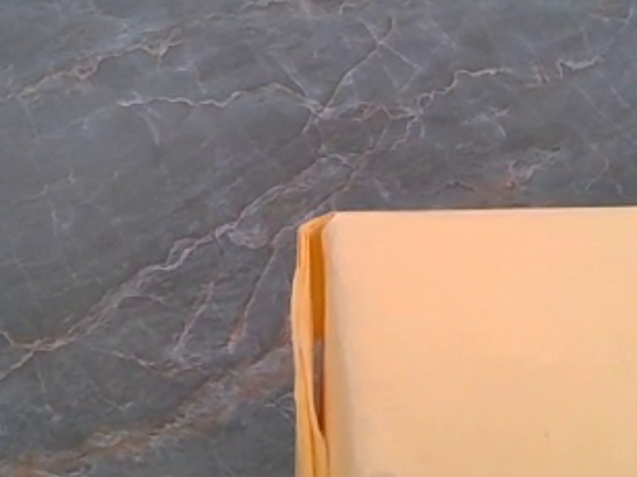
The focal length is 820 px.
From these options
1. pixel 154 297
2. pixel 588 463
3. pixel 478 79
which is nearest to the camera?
pixel 588 463

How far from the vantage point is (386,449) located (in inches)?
2.44

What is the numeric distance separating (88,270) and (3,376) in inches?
1.30

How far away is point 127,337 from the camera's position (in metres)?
0.201

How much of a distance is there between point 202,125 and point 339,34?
0.183ft

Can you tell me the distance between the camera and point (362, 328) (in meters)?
0.070

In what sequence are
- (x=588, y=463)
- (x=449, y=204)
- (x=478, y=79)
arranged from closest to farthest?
(x=588, y=463)
(x=449, y=204)
(x=478, y=79)

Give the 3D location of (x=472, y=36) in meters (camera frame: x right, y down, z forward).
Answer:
(0.049, -0.065, 0.262)

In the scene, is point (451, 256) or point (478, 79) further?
point (478, 79)

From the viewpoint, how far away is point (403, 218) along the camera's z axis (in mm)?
80

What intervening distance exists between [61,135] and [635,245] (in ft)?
0.605

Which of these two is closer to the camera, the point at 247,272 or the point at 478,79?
the point at 247,272

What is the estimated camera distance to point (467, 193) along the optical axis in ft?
0.760

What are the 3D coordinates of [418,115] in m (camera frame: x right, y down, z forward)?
(0.030, -0.037, 0.244)

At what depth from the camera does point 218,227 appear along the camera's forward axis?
219 millimetres

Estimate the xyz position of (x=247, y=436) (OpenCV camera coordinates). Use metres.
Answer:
(-0.017, 0.046, 0.192)

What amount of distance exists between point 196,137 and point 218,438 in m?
0.087

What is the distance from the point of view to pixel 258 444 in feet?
0.626

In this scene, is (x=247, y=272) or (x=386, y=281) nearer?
(x=386, y=281)

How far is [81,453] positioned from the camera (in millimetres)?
186

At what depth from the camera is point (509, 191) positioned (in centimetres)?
23.3

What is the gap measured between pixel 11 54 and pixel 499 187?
0.149m
